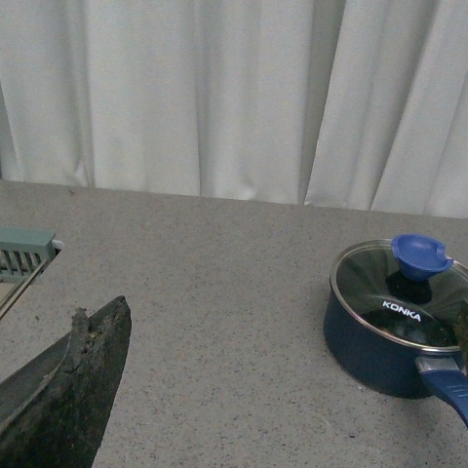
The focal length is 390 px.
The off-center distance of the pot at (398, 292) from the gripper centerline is 0.13 m to the right.
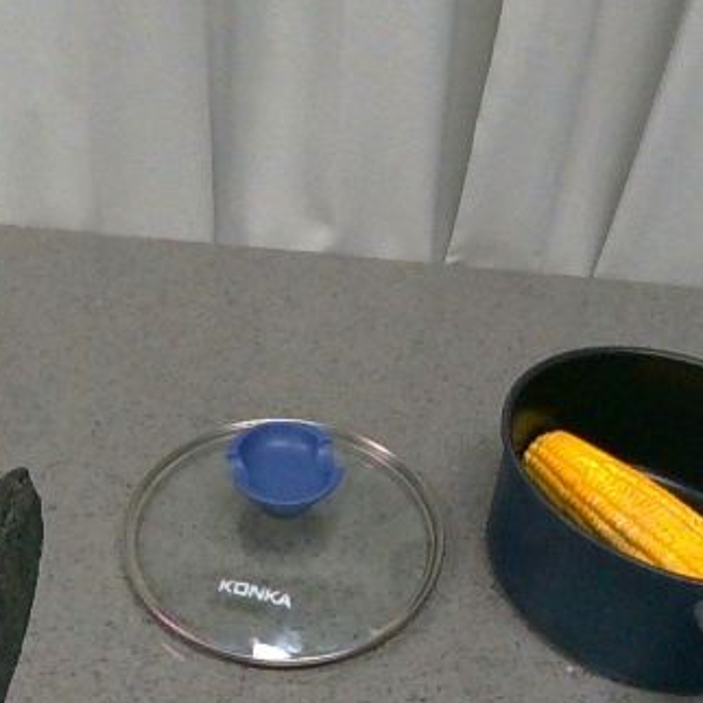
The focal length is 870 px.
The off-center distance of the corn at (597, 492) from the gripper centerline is 0.13 m to the right.
